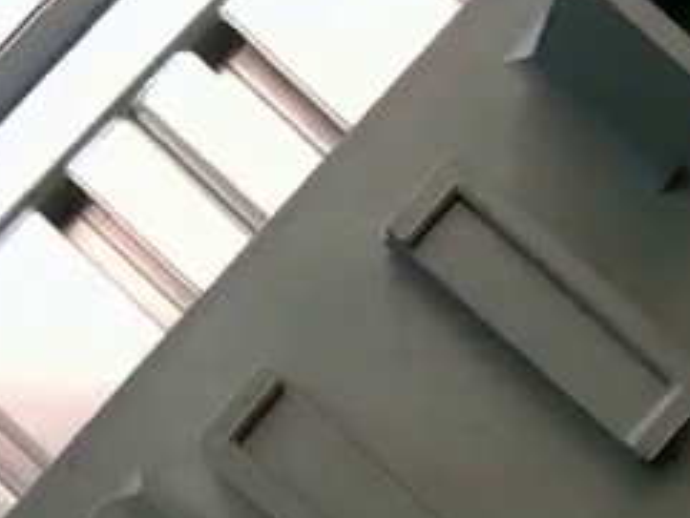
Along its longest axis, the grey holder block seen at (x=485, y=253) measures 5.7 cm.
